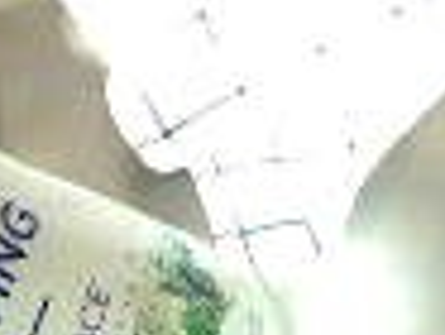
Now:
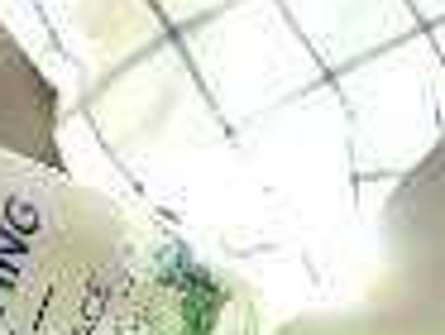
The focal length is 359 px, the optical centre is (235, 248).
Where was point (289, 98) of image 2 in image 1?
[279, 71]
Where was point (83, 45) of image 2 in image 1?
[127, 36]
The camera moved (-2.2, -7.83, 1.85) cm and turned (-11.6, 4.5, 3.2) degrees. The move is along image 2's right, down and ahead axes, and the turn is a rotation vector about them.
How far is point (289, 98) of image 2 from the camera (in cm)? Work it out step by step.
Match in image 1: (279, 71)
Lens distortion: too large to triangulate
Estimated depth ≈ 16.7 cm
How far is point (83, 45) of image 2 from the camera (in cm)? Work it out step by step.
Match in image 1: (127, 36)
Lens distortion: too large to triangulate
Estimated depth ≈ 16.4 cm
